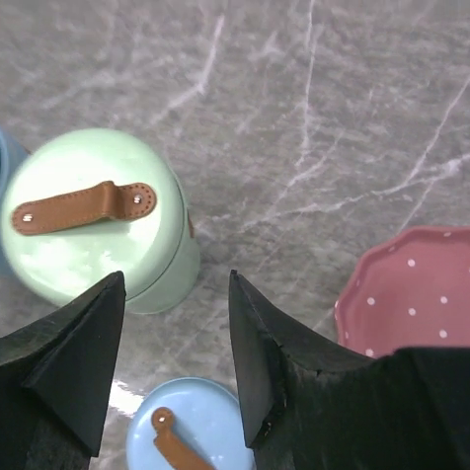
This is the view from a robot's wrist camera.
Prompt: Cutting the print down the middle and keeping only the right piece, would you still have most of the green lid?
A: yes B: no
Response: B

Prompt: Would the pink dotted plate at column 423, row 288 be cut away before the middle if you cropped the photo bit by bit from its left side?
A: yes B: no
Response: B

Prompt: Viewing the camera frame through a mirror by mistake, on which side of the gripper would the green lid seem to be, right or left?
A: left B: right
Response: B

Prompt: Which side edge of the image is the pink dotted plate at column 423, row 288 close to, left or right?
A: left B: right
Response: B

